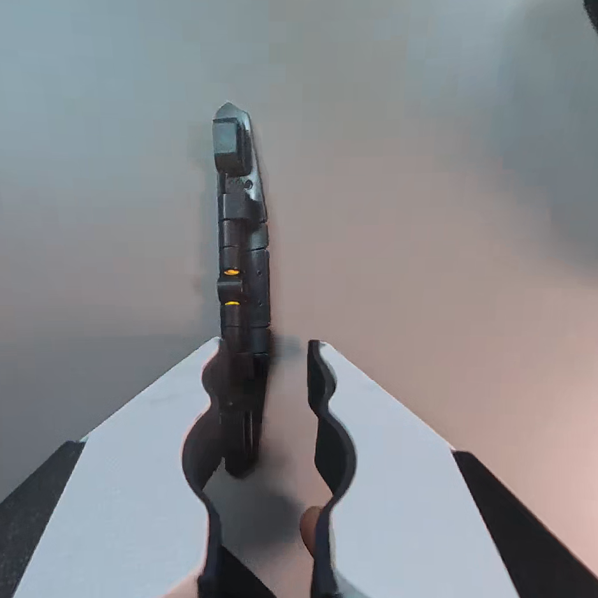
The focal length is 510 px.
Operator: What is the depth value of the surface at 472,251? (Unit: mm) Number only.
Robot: 165
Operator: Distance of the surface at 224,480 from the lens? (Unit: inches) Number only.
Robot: 6.0
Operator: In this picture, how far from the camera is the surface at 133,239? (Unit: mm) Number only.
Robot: 167
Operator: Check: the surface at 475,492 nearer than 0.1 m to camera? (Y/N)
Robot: Y
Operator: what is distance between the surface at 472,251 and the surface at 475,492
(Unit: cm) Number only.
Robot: 9.7
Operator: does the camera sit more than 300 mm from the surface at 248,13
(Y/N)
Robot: N
